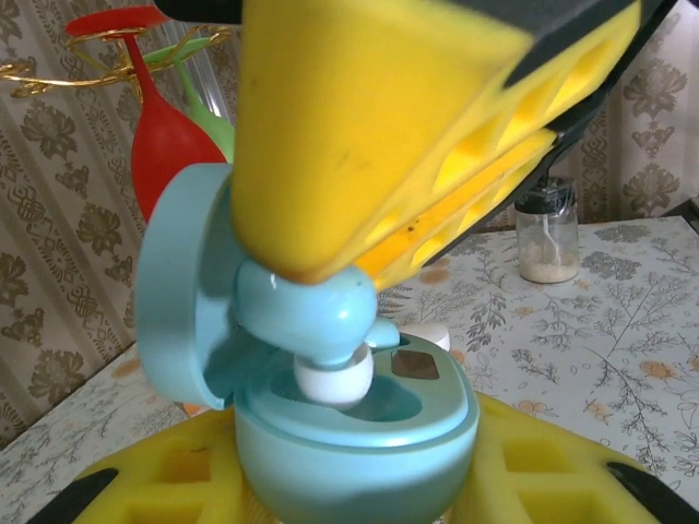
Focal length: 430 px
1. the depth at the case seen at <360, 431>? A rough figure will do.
around 5 centimetres
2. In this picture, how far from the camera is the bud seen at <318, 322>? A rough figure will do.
around 5 centimetres
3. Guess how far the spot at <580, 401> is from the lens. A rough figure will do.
around 32 centimetres
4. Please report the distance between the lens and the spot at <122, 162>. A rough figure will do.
around 62 centimetres
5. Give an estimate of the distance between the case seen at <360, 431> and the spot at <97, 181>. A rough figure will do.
around 65 centimetres
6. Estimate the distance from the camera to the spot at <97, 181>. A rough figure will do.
around 58 centimetres
